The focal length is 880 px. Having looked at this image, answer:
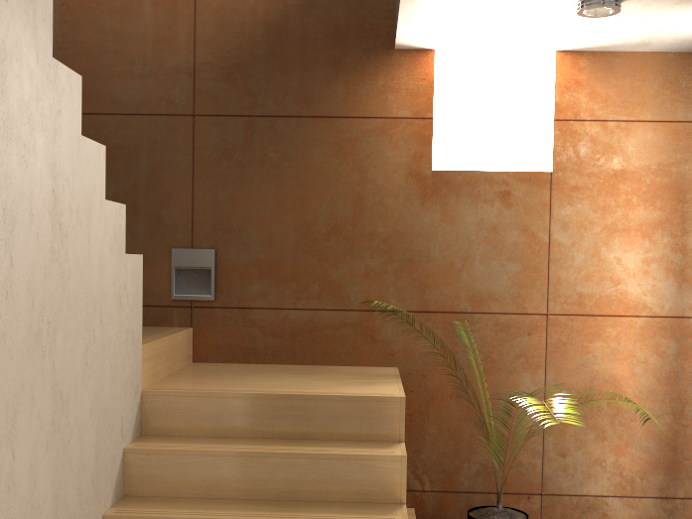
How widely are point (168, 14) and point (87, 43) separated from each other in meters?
0.43

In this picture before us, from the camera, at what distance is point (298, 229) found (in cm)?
447

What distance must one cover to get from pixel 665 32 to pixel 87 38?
280 cm

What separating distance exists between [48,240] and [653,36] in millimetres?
2981

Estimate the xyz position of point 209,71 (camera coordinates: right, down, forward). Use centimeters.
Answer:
(-69, -94, 449)

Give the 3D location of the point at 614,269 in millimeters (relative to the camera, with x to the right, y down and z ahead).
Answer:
(1343, 51, 4426)

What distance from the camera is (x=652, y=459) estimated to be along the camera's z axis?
441 centimetres

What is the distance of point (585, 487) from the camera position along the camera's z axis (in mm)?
4420

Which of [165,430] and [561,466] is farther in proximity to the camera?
[561,466]

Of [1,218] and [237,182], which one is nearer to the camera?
[1,218]

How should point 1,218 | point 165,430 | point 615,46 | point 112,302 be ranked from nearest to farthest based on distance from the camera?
point 1,218 < point 112,302 < point 165,430 < point 615,46

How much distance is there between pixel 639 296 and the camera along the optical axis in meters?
4.42

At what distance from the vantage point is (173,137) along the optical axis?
4.49m

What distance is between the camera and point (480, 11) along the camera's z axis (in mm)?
3794

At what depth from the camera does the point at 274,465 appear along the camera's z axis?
3212 mm

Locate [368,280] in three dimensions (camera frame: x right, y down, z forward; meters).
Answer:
(0.12, 0.11, 4.46)

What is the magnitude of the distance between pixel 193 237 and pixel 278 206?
463mm

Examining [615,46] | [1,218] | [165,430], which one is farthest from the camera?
[615,46]

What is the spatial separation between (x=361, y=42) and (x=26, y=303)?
2641mm

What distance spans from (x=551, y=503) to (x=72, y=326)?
2769mm

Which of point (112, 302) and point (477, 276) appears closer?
point (112, 302)

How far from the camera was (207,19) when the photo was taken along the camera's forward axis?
449 cm

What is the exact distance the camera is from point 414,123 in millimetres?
4458
